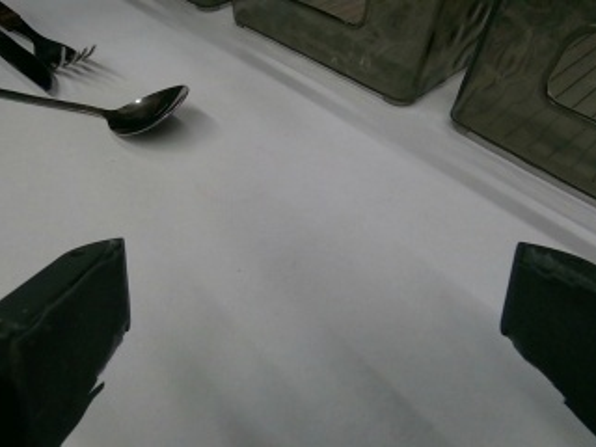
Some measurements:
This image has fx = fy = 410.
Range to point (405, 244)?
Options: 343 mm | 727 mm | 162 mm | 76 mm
162 mm
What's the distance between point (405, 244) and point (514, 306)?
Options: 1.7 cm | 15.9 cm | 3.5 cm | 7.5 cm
7.5 cm
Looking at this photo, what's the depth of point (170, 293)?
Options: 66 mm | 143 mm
143 mm
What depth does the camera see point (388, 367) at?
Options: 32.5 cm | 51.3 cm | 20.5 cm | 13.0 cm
13.0 cm
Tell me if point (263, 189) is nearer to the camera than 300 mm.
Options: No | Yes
Yes
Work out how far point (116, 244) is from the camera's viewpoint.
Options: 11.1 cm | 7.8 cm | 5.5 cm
7.8 cm
